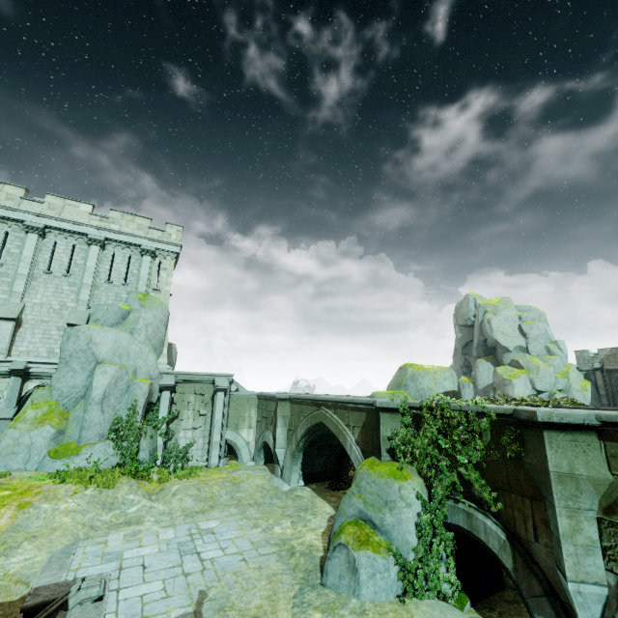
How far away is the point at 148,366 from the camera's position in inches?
757

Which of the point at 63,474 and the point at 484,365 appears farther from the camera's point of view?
the point at 484,365

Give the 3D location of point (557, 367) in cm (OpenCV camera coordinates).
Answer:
(2894, 680, 3597)

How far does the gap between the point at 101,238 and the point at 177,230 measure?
4910 mm

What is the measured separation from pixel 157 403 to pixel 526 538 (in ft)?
63.1

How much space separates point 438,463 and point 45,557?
1250cm

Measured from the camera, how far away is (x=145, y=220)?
22422 millimetres

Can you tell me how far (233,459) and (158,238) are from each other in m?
17.3

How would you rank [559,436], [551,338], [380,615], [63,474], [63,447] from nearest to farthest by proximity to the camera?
1. [559,436]
2. [380,615]
3. [63,474]
4. [63,447]
5. [551,338]

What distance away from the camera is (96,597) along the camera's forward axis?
7.77 metres

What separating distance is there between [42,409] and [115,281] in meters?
8.54

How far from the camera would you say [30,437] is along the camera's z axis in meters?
15.5

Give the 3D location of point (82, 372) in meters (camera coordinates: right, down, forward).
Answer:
(-12.79, 3.57, 17.45)

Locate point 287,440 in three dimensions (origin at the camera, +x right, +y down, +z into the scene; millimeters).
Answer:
(-1269, 7698, 18047)

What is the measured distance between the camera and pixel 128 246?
71.1 ft

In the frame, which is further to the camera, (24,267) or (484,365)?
(484,365)

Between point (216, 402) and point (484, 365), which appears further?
point (484, 365)

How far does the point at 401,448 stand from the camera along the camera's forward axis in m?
9.98

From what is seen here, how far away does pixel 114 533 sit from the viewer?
11.4 m

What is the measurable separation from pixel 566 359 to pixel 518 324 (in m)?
6.24

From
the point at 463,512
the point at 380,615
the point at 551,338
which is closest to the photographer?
the point at 380,615

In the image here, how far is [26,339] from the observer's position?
58.4 feet

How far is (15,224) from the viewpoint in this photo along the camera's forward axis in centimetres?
1895
